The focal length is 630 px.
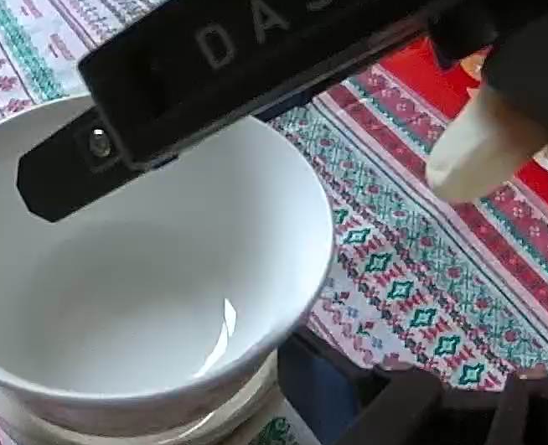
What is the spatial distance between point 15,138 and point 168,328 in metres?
0.07

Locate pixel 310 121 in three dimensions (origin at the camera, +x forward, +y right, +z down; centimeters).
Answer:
(37.3, 2.3, -6.0)

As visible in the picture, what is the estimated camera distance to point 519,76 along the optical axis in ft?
0.40

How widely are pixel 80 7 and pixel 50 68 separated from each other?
0.09 metres

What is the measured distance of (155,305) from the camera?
0.18m

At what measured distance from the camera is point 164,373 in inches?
6.71

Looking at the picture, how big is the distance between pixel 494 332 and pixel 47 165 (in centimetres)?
23.1

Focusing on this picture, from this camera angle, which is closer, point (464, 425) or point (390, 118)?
point (464, 425)

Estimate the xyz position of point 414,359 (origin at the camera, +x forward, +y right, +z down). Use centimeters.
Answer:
(26.9, 6.4, 6.0)

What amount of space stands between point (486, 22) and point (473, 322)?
7.88 inches

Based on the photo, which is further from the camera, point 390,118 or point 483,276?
point 390,118

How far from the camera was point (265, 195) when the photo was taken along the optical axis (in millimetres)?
172

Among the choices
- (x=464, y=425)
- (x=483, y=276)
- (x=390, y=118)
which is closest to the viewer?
(x=464, y=425)

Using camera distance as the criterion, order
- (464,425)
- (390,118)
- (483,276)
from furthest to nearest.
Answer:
(390,118)
(483,276)
(464,425)

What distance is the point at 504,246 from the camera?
1.054 ft

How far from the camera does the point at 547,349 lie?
0.28 metres

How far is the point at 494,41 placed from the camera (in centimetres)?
11.7

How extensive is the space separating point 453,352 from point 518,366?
0.03 m

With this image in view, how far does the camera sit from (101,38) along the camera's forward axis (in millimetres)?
419

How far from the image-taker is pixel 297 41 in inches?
3.08

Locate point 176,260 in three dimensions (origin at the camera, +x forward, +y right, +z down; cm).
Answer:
(18.8, -3.0, 1.2)
